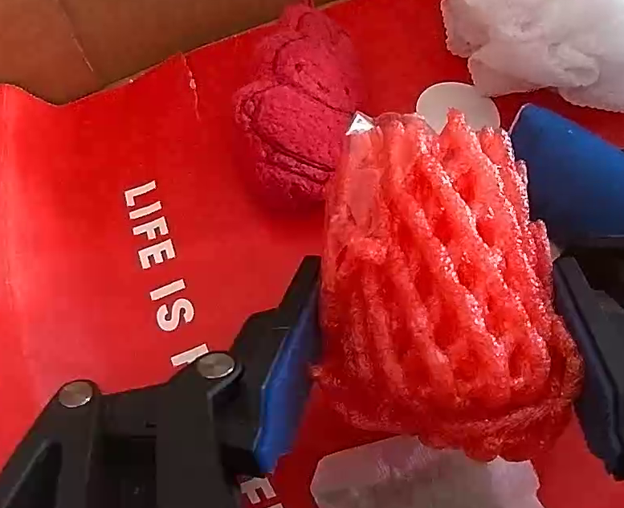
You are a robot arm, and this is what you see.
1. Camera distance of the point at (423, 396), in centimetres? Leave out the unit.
8.5
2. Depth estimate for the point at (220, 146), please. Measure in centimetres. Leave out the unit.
17.4
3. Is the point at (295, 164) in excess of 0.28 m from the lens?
no
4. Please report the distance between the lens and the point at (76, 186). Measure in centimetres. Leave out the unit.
17.3
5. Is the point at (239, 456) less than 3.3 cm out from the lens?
no
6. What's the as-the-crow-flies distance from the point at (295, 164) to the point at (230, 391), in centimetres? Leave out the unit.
7.4
